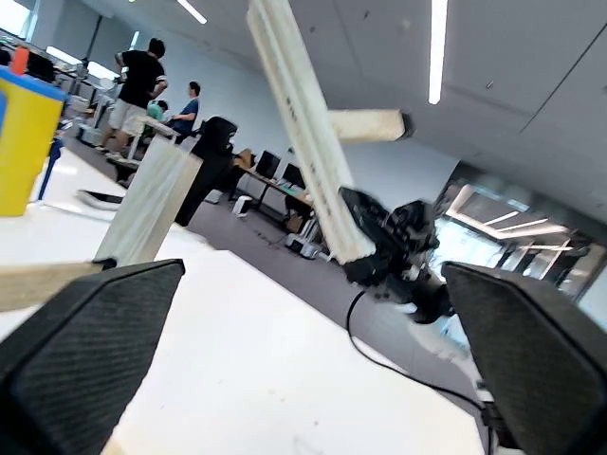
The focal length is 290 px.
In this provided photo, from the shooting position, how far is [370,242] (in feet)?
0.94

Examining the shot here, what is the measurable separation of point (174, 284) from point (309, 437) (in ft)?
1.11

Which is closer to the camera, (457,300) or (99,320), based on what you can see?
(99,320)

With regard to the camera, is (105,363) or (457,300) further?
(457,300)

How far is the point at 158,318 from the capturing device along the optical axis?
8.1cm

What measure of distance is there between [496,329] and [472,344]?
0.050ft

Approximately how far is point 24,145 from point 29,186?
2.75 inches

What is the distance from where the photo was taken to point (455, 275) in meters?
0.09

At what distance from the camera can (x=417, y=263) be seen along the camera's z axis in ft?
0.95

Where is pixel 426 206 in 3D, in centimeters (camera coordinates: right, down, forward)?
(11.5, -4.0, 28.2)

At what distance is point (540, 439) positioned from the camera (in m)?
0.05

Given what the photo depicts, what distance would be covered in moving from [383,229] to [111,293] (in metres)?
0.25

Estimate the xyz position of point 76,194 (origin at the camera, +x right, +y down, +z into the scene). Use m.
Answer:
(-0.533, -0.119, 0.658)

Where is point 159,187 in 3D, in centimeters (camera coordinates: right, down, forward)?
(-12.1, -4.8, 23.4)

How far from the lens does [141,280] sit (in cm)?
7.3

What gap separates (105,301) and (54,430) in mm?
23

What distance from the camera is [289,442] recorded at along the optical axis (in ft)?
1.07

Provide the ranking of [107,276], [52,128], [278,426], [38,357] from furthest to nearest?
[52,128], [278,426], [107,276], [38,357]

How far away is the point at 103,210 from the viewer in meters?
0.65

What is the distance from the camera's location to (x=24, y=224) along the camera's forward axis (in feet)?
1.51

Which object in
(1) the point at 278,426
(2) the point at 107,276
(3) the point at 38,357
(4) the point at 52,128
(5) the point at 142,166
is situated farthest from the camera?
(4) the point at 52,128
